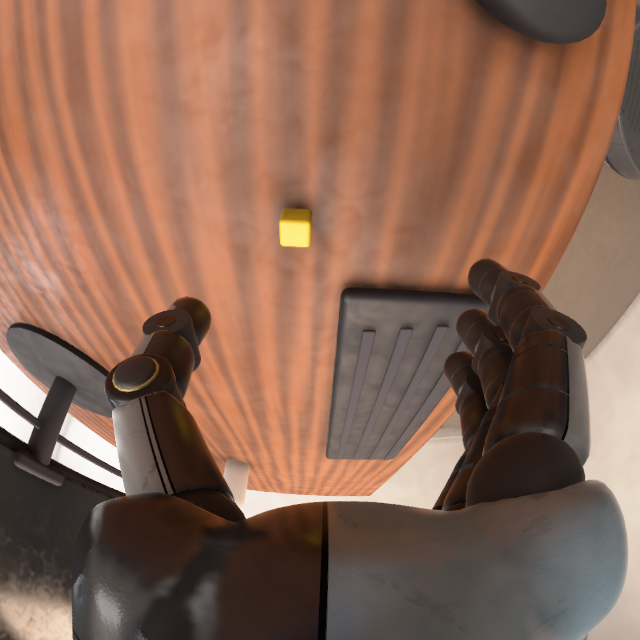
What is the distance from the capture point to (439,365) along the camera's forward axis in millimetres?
319

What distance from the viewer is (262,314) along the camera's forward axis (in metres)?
0.293

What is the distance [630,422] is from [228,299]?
2346mm

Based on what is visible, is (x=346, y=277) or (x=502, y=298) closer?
(x=502, y=298)

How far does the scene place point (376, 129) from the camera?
16.0 centimetres

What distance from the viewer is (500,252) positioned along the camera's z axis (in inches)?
8.72

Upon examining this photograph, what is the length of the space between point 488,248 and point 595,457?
94.80 inches

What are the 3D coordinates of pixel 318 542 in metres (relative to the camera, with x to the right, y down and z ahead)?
(0.000, 0.023, 0.025)

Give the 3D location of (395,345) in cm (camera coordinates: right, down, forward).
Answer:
(7.4, 2.5, 28.5)

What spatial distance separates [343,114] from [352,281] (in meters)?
0.141

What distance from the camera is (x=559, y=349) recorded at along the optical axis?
0.203 feet

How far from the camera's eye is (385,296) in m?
0.249

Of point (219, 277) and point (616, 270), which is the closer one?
point (219, 277)

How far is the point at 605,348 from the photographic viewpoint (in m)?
1.406

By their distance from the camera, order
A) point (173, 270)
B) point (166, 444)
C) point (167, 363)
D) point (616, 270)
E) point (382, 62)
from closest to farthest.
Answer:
point (166, 444) < point (167, 363) < point (382, 62) < point (173, 270) < point (616, 270)

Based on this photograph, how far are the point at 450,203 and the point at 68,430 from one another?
3818 millimetres

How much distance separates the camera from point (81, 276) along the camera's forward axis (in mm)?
257

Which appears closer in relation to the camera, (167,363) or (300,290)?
(167,363)

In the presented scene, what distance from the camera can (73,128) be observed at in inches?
5.52

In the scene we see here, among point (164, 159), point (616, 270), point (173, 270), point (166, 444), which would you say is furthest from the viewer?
point (616, 270)

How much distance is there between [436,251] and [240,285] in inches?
6.90

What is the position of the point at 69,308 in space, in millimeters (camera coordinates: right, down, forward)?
(-337, -15, 298)

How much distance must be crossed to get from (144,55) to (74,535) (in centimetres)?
78.1
